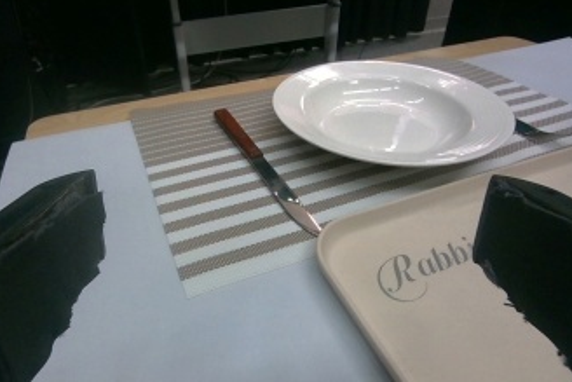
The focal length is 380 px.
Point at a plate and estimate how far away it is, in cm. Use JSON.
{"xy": [393, 114], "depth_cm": 39.3}
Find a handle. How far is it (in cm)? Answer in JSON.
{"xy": [231, 126], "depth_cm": 37.8}
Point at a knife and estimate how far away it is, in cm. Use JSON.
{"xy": [285, 194], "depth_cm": 30.1}
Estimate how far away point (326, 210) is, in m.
0.288
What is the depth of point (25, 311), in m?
0.064
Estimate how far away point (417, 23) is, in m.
2.519
